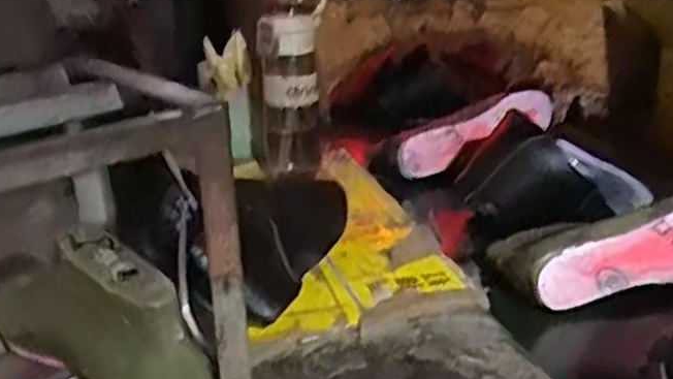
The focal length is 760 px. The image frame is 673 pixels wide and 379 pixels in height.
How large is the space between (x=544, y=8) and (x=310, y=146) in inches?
15.49

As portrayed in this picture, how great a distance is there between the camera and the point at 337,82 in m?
1.049

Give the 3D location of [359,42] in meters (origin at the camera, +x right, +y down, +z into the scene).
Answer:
(0.032, -0.200, 1.042)

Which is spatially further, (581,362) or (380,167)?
(380,167)

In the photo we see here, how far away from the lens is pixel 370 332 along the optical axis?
648mm

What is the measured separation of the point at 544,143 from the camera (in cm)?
82.6

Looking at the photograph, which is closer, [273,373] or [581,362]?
[273,373]

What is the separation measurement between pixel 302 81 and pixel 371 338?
16.29 inches

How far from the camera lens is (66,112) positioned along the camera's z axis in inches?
21.32

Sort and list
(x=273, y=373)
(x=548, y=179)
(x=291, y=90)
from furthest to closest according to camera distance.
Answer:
(x=291, y=90)
(x=548, y=179)
(x=273, y=373)

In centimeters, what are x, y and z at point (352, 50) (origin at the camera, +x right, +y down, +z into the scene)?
(2.2, -19.0, 104.0)

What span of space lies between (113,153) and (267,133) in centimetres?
52.4

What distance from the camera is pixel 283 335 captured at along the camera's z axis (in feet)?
2.086

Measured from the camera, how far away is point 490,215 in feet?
2.737

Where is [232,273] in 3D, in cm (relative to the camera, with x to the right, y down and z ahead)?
(-7.1, 5.7, 51.6)

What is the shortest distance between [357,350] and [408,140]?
455 millimetres

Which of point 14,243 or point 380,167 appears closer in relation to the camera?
point 14,243

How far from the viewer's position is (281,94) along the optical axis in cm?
93.8

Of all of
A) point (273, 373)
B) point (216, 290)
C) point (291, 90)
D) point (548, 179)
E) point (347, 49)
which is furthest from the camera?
point (347, 49)

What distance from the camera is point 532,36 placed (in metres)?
1.103

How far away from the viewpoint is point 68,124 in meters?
0.523

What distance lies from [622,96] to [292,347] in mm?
727

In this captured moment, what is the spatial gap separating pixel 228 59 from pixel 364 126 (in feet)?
0.796
